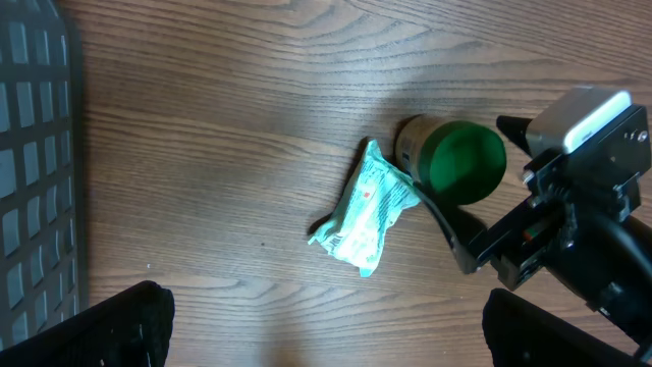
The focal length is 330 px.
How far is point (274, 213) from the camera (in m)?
0.339
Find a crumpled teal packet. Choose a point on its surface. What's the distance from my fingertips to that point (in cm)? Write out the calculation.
Where the fingertips would meet: pixel (323, 301), depth ≈ 9.5 cm
Crumpled teal packet: pixel (366, 209), depth ≈ 31.9 cm
Ahead = object depth - fingertip depth = 31.9 - 9.5 = 22.4 cm
Right of the fingertips ≈ 3.9 cm
Down from the fingertips ≈ -1.0 cm
Distance = √(ahead² + right² + down²) = √(22.4² + 3.9² + (-1.0)²) = 22.8 cm
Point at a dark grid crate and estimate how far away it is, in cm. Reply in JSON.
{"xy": [36, 154], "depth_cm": 21.0}
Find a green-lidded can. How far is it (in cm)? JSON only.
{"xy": [464, 162], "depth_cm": 25.8}
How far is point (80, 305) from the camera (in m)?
0.316
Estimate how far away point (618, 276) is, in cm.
18.1
